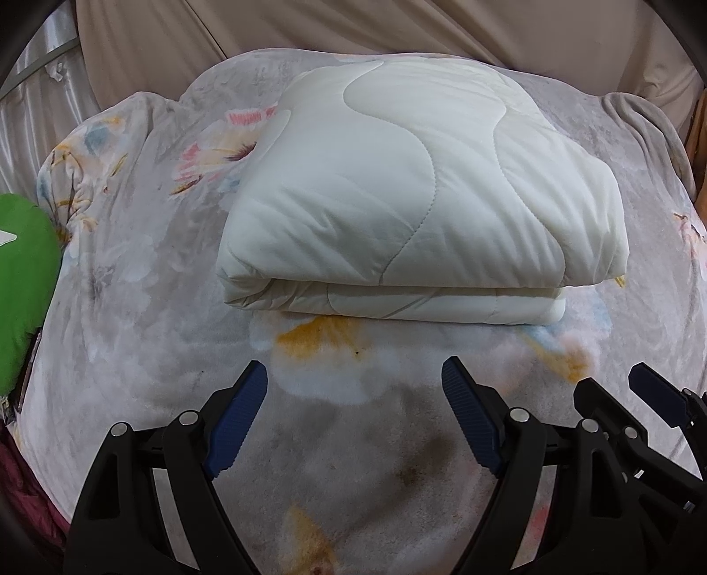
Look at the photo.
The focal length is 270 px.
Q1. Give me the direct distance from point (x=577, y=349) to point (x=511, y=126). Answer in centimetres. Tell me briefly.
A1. Around 17.1 cm, point to point.

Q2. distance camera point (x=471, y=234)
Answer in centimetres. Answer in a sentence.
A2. It's 11.0 cm away.

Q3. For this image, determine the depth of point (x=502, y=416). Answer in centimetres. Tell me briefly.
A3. Looks like 7.0 cm.

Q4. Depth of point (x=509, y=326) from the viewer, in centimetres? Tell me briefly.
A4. Maybe 17.4 cm.

